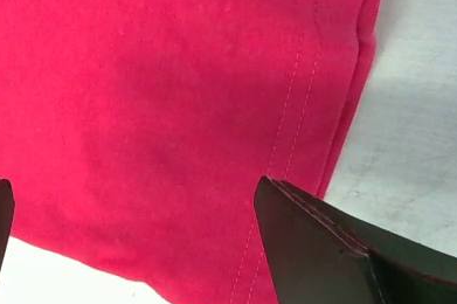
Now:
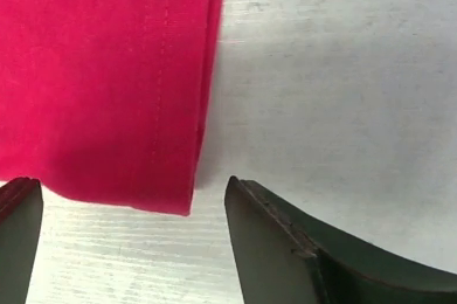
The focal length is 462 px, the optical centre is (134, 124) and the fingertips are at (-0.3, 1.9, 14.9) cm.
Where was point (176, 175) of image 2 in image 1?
[263, 298]
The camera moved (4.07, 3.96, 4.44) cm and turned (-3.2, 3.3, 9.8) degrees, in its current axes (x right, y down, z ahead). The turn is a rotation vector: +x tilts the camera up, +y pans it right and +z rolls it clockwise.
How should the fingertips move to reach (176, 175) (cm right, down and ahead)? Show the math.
In image 1: (263, 298)
Lens distortion: small
With the camera's turn undone = (263, 298) rotated by (3.2, -3.3, -9.8) degrees = (257, 246)
Shift in x = 257 - 176 = 81 px
Pixels from centre = 257 - 134 = 123 px
Depth = (focal length * move right - pixels from centre * move ahead) / shift = (462 * 4.07 - 123 * 4.44) / 81 = (1880.34 - 546.12) / 81 = 1334.22 / 81 = 16.5 cm
Right of the camera = (x - centre x) * depth / focal length = (176 - 134) * 16.5 / 462 = 1.5 cm
Down from the camera = (y - centre y) * depth / focal length = (175 - 124) * 16.5 / 462 = 1.8 cm
From the fingertips = (right, down, depth) - fingertips = (1.5, 1.8, 16.5) - (-0.3, 1.9, 14.9) = (1.8, -0.1, 1.6) cm
Is that point where the fingertips would close? maybe
